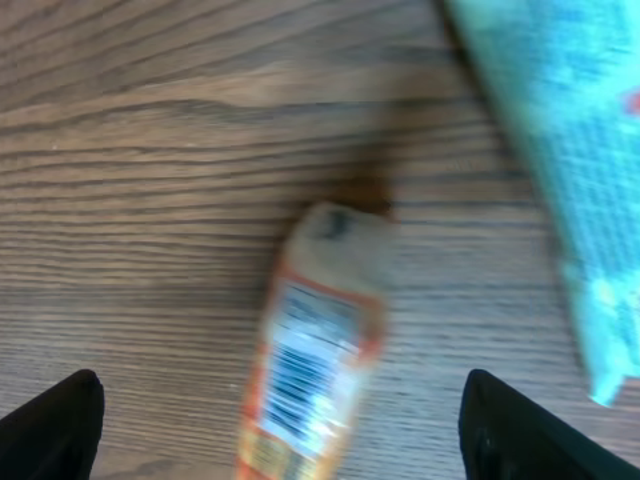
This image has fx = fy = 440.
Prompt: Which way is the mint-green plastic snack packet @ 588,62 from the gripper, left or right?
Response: right

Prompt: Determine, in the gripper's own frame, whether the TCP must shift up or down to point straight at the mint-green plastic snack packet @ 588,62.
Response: up

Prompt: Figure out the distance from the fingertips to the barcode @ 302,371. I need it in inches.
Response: 1.4 in

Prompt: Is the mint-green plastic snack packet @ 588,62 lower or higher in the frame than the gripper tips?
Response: higher

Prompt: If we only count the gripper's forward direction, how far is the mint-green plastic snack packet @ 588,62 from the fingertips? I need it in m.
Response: 0.025 m

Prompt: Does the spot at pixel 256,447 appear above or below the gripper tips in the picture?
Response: below

